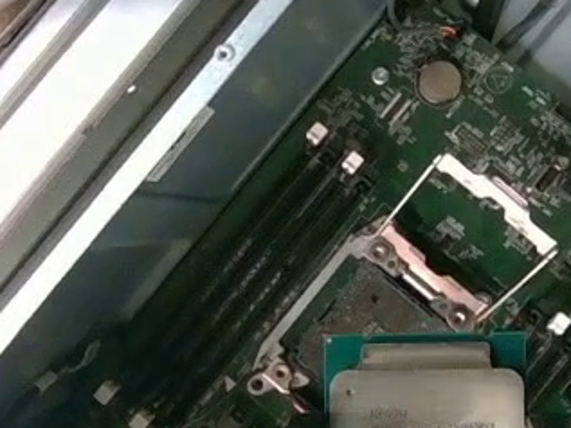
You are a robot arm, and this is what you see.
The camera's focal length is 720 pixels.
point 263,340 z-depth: 34 centimetres
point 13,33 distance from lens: 38 centimetres
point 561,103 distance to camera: 31 centimetres
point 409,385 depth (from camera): 16 centimetres
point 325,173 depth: 33 centimetres
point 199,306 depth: 34 centimetres
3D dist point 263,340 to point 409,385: 18 centimetres
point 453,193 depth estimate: 32 centimetres
